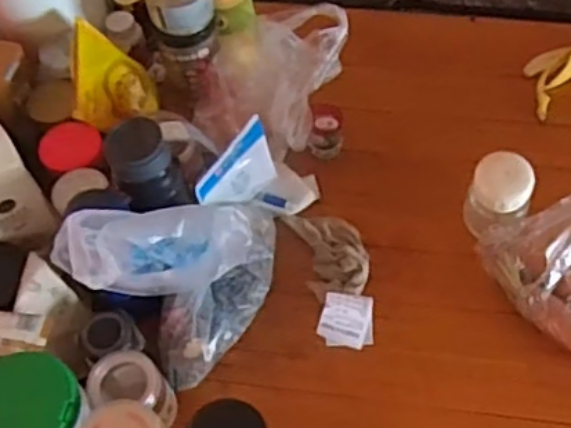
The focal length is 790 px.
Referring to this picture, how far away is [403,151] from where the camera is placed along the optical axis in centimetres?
110.2

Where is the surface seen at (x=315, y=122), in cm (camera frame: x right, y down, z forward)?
(4.0, -11.9, 100.8)

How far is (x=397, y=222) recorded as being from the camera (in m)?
1.021

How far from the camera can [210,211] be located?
757 millimetres

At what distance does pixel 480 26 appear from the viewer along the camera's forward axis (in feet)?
3.736

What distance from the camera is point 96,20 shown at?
1086 millimetres

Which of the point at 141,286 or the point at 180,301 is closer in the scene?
the point at 141,286

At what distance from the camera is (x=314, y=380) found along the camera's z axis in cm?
90.4

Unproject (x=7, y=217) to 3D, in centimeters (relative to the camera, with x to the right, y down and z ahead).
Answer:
(-30.4, 0.3, 89.6)

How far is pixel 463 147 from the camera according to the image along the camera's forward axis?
1.083 m

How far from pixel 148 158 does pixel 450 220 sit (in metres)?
0.399

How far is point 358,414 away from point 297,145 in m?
0.341

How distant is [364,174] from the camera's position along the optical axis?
109.2cm

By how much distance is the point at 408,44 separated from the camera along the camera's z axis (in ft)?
3.802

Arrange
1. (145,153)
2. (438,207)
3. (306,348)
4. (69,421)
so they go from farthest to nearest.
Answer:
(438,207), (306,348), (145,153), (69,421)

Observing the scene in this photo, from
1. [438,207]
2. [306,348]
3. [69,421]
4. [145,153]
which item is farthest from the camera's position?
[438,207]

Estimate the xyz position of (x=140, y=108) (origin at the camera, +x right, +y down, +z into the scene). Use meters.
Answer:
(-0.194, -0.143, 1.076)

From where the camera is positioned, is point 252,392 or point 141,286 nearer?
point 141,286

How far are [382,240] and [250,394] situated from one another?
25.8 centimetres

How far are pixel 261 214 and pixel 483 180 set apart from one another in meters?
0.276

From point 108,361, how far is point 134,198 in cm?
17.1

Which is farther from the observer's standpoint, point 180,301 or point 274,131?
point 274,131

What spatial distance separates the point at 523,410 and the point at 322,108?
452 millimetres
